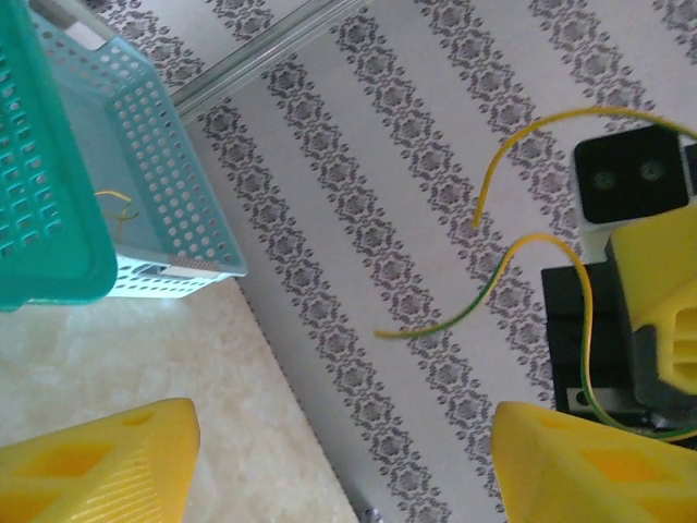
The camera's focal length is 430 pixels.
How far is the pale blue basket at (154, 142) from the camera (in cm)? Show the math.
Physical span ≈ 28.9 cm
Edges: (111, 39), (182, 295)
Span in the image = √((182 - 111)² + (295 - 39)²) = 266 px
Distance = focal length × physical span / span in the image = 430 × 28.9 / 266 = 46.7 cm
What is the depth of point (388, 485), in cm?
66.3
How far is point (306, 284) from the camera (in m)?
0.697
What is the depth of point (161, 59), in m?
0.631
